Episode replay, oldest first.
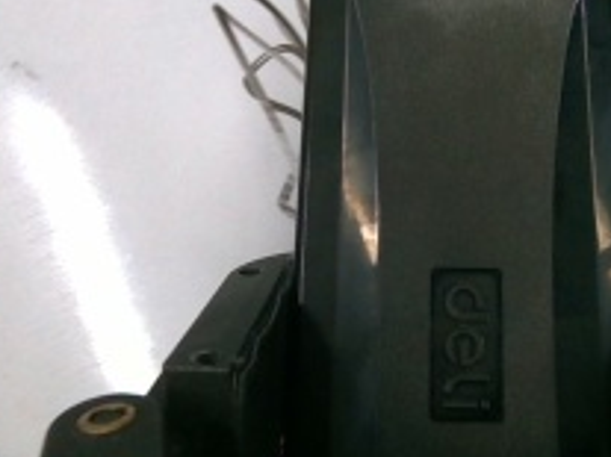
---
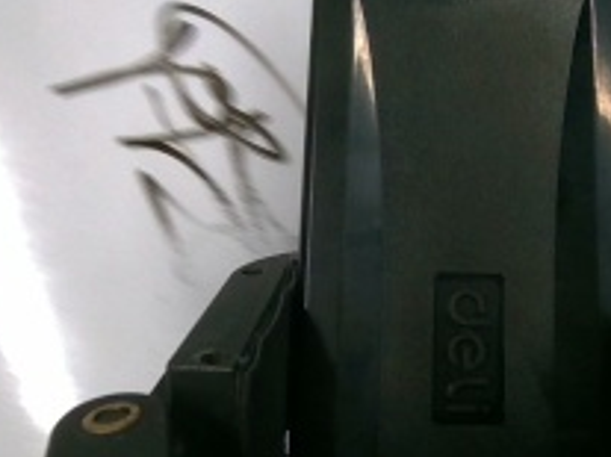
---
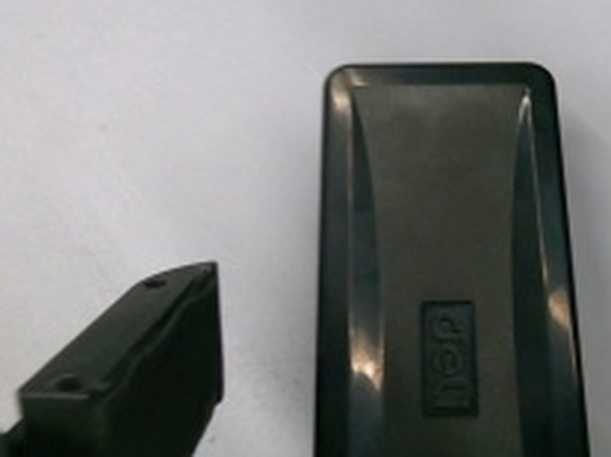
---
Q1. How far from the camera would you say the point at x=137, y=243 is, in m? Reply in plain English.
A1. The range from the camera to the point at x=137, y=243 is 0.16 meters.

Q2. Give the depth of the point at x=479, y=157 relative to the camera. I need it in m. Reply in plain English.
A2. The depth of the point at x=479, y=157 is 0.13 meters.

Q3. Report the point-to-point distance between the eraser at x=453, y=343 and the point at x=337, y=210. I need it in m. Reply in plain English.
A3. As the crow flies, the eraser at x=453, y=343 to the point at x=337, y=210 is 0.03 meters.

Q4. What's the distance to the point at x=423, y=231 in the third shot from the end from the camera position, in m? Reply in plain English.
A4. Seen from the camera, the point at x=423, y=231 in the third shot from the end lies at a depth of 0.08 meters.

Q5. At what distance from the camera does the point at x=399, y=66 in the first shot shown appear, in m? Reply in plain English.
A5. The distance between the camera and the point at x=399, y=66 in the first shot shown comes out to 0.09 meters.

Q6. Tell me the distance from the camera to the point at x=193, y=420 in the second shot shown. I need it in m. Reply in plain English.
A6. The point at x=193, y=420 in the second shot shown is at a depth of 0.06 meters.

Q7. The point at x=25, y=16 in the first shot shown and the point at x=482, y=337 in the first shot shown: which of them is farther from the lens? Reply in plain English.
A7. From the camera's viewpoint, the farther of the point at x=25, y=16 in the first shot shown and the point at x=482, y=337 in the first shot shown is the point at x=25, y=16 in the first shot shown.

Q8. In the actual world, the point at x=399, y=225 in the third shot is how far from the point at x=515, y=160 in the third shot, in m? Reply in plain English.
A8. A string stretched from the point at x=399, y=225 in the third shot to the point at x=515, y=160 in the third shot would measure 0.03 meters.

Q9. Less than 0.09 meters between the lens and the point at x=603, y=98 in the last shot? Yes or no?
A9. no

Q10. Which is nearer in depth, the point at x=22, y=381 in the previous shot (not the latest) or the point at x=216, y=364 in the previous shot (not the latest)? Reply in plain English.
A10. Of the point at x=22, y=381 in the previous shot (not the latest) and the point at x=216, y=364 in the previous shot (not the latest), the lower depth value goes to the point at x=216, y=364 in the previous shot (not the latest).

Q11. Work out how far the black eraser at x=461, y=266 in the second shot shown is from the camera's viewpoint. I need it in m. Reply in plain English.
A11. Along the camera's viewing axis, the black eraser at x=461, y=266 in the second shot shown is 0.08 meters out.

